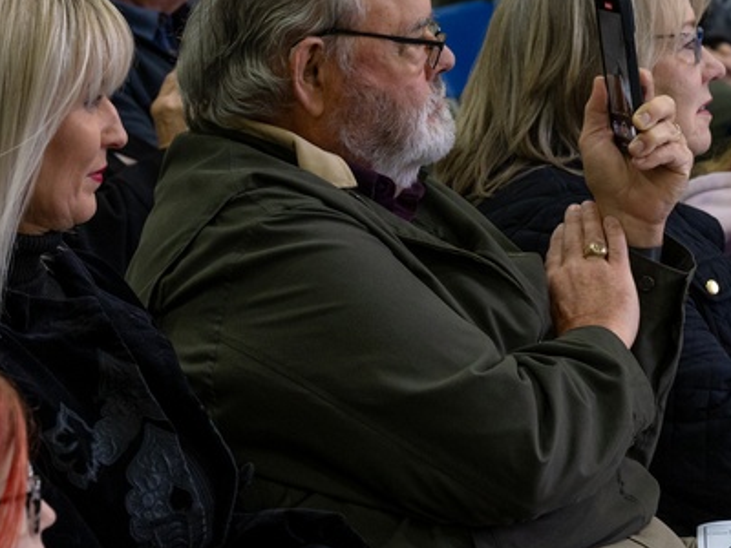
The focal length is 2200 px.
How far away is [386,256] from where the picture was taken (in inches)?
89.6

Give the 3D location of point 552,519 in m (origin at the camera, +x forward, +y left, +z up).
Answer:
(2.27, -0.19, -0.25)

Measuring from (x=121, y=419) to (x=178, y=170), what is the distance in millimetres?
465

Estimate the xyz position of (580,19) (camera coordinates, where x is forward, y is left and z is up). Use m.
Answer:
(2.80, -0.27, 0.32)

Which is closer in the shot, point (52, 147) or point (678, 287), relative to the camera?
point (52, 147)

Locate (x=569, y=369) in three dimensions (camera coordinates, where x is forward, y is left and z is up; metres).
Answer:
(2.28, -0.21, -0.10)

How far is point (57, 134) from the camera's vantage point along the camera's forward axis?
2.11 m

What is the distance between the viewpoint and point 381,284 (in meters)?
2.23

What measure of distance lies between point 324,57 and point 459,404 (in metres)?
0.49

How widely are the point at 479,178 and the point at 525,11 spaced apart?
22cm

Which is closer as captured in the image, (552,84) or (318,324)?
(318,324)

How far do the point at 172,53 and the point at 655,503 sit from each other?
173 centimetres

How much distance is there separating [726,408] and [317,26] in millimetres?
672

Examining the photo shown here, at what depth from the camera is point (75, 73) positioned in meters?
2.10

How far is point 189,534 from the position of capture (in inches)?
81.5

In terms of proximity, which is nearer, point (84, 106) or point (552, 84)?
point (84, 106)

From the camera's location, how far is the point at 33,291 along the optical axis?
6.89ft

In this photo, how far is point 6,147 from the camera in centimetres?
206

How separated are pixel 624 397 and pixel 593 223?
1.09 ft

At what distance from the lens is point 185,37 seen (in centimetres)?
256

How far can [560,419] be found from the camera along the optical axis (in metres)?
2.21
